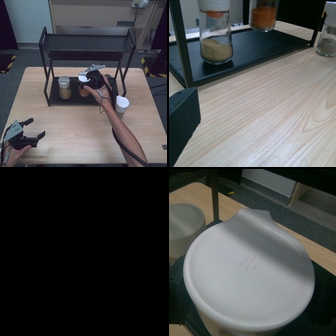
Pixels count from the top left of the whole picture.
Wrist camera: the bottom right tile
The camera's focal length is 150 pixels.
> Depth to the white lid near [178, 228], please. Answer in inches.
5.8 in.
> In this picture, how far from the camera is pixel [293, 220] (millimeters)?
1504 mm.
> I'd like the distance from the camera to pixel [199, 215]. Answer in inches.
6.3 in.
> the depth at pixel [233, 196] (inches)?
65.2 in.
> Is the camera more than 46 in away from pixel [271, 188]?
Yes.
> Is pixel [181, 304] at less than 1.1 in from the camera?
No.
